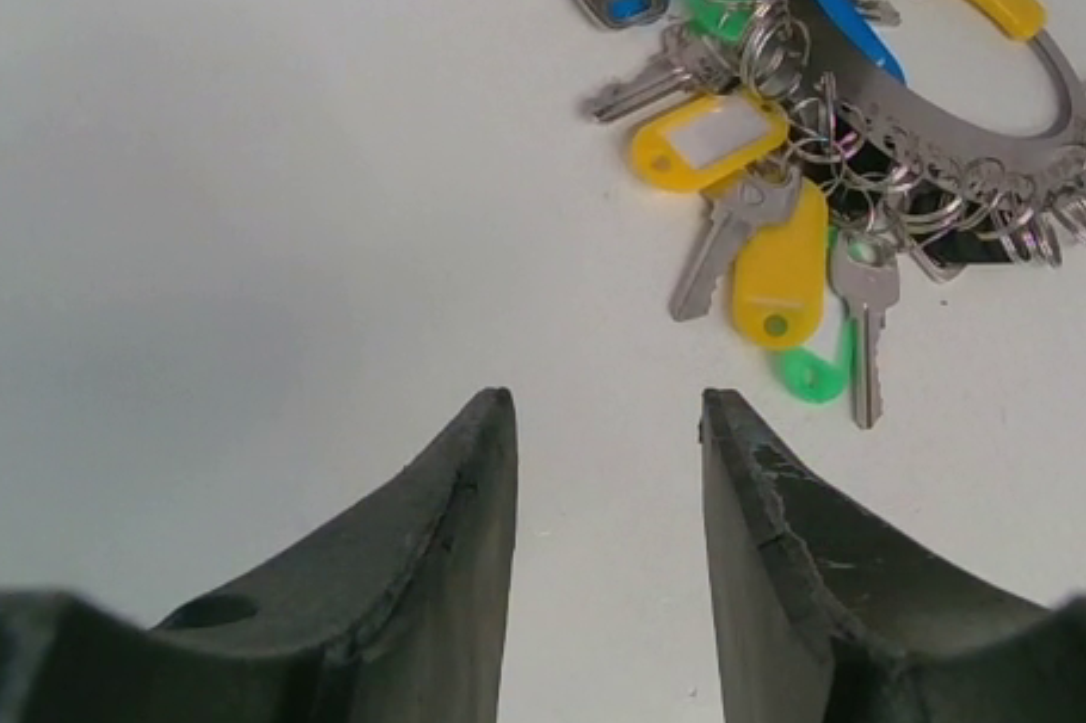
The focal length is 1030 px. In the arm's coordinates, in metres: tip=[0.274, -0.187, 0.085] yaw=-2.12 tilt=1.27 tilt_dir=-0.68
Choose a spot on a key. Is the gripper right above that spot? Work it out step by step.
Key: pixel (862, 258)
Spot straight below the gripper: (468, 495)
Offset right in the picture ≈ 0.104 m
Offset up in the picture ≈ 0.068 m
Picture right, in the arm's axes = (cos(yaw), sin(yaw)) = (cos(-2.12), sin(-2.12)) = (-0.522, -0.853)
Picture up, in the arm's axes = (-sin(yaw), cos(yaw)) = (0.853, -0.522)
Move = offset right × picture right + offset up × picture up = 0.104 × (-0.522, -0.853) + 0.068 × (0.853, -0.522) = (0.004, -0.124) m
New position = tip + move = (0.274, -0.187) + (0.004, -0.124) = (0.278, -0.311) m
Length of the move = √(0.004² + (-0.124)²) = 0.124 m
Lined up (within 0.02 m)? 0.124 ≥ 0.02, so no
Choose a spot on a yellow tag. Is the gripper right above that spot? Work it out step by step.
Yellow tag: pixel (714, 134)
Spot straight below the gripper: (468, 495)
Offset right in the picture ≈ 0.059 m
Offset up in the picture ≈ 0.095 m
Picture right, in the arm's axes = (cos(yaw), sin(yaw)) = (cos(-2.12), sin(-2.12)) = (-0.522, -0.853)
Picture up, in the arm's axes = (-sin(yaw), cos(yaw)) = (0.853, -0.522)
Move = offset right × picture right + offset up × picture up = 0.059 × (-0.522, -0.853) + 0.095 × (0.853, -0.522) = (0.050, -0.100) m
New position = tip + move = (0.274, -0.187) + (0.050, -0.100) = (0.324, -0.287) m
Length of the move = √(0.050² + (-0.100)²) = 0.112 m
Lined up (within 0.02 m)? 0.112 ≥ 0.02, so no
